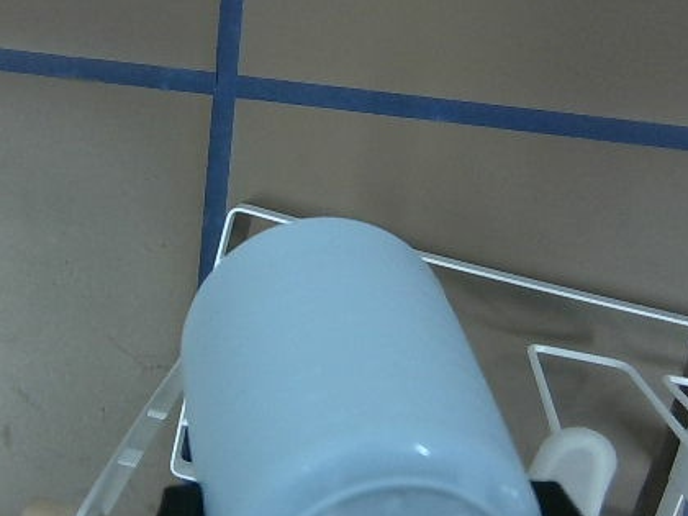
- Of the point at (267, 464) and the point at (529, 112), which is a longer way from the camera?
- the point at (529, 112)
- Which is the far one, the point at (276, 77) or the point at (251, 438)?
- the point at (276, 77)
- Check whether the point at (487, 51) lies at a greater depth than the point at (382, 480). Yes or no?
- yes
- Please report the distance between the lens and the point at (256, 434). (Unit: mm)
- 129 millimeters
